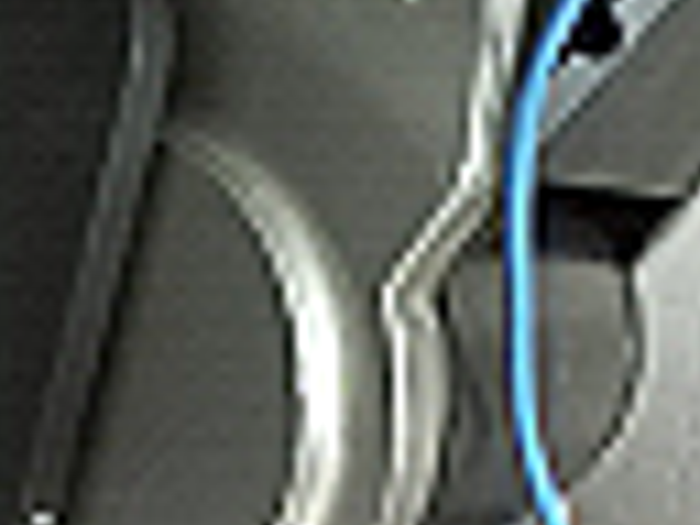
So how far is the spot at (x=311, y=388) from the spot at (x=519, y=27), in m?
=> about 0.072 metres
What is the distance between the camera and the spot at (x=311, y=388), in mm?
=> about 173 millimetres
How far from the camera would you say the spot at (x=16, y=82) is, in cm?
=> about 17.7 centimetres
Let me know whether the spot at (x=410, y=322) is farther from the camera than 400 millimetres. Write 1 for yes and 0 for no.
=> 0
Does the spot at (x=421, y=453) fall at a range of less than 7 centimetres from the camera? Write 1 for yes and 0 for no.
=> 0
